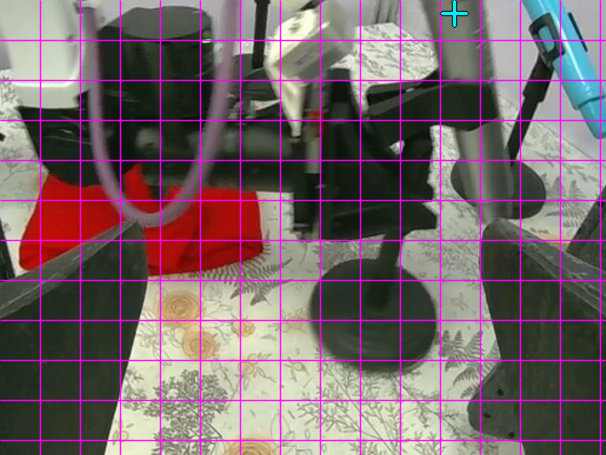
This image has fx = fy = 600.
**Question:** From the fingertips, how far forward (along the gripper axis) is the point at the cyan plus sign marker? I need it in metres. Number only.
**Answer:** 0.188

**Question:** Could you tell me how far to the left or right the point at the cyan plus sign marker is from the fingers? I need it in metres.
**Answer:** right 0.076

